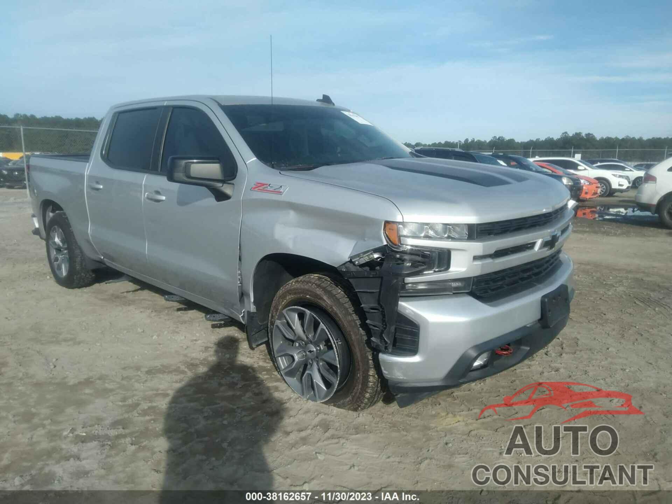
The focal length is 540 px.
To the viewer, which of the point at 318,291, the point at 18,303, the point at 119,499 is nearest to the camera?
the point at 119,499

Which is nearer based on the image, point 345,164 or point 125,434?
point 125,434

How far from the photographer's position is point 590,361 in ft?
13.3

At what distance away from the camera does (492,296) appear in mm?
2869

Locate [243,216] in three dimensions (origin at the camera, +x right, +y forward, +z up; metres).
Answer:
(-0.59, 3.50, 0.23)

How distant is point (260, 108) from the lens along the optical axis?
4109mm

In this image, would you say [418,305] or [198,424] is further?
[198,424]

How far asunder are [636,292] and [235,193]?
4.73 meters

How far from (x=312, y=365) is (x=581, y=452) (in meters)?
1.56

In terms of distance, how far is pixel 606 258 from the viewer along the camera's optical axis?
798cm

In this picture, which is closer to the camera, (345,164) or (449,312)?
(449,312)

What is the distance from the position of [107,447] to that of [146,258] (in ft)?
6.07

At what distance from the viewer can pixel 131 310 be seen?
17.5 ft

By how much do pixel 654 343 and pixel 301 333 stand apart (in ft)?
9.91

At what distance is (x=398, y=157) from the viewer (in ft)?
13.9

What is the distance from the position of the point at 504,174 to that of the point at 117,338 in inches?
133

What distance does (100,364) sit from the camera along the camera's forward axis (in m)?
4.06

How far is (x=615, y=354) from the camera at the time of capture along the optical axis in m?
4.22

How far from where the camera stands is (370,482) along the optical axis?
2.67 metres

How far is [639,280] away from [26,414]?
6.44 m

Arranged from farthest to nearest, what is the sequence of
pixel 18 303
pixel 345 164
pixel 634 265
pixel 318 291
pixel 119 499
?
pixel 634 265 > pixel 18 303 > pixel 345 164 > pixel 318 291 > pixel 119 499

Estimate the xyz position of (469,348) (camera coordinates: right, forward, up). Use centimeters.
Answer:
(66, 269, -48)

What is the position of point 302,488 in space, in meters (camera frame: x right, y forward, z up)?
(-0.16, 2.62, -1.14)
